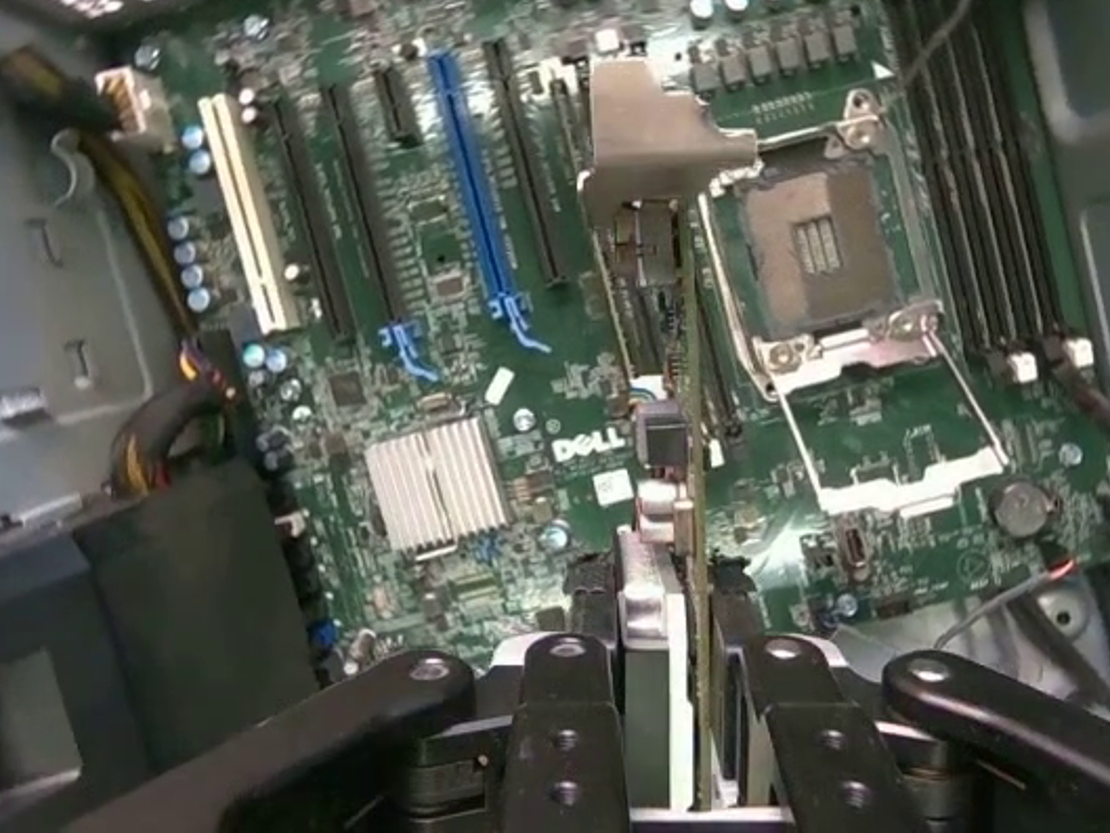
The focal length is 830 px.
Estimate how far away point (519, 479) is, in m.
0.308
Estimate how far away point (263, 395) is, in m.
0.307
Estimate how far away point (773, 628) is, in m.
0.312
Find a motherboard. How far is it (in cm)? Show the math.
Pixel: (785, 135)
Edge pixels: (241, 353), (1049, 159)
Apparent size = sqrt((1049 - 241)**2 + (353 - 159)**2) = 831 px
True size ~ 30.4 cm
Distance = focal length * true size / apparent size = 830 * 30.4 / 831 = 30.4 cm
